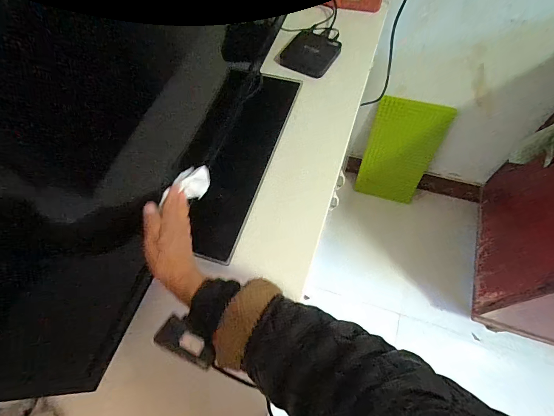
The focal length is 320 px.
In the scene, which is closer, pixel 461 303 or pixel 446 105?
pixel 446 105

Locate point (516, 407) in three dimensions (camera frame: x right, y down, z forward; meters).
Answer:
(0.796, 0.662, 1.061)

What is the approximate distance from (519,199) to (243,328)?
0.95 m

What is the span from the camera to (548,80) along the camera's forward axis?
832 mm

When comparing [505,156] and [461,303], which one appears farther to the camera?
[461,303]

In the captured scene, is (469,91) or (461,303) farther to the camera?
(461,303)

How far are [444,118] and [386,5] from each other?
0.42 meters

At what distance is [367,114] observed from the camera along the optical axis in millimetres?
1142

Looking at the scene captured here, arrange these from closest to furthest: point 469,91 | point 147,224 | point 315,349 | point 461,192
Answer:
point 315,349
point 147,224
point 469,91
point 461,192

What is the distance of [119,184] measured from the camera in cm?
64.0

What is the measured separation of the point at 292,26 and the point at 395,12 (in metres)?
0.27

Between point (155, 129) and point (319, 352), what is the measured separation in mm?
588

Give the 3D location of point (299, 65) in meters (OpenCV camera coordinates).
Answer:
(0.051, -0.316, 0.711)

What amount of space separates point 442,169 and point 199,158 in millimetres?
1021

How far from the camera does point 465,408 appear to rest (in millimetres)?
202

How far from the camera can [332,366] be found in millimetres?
270

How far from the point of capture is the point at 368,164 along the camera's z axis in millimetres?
1253

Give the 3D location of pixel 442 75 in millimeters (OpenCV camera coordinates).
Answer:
(507, -403, 976)

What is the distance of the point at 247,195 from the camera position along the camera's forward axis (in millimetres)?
595

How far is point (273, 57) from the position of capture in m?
0.72

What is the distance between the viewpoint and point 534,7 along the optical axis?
73.2cm

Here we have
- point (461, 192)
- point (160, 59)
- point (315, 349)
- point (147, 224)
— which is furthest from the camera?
point (461, 192)

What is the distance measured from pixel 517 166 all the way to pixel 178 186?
37.58 inches
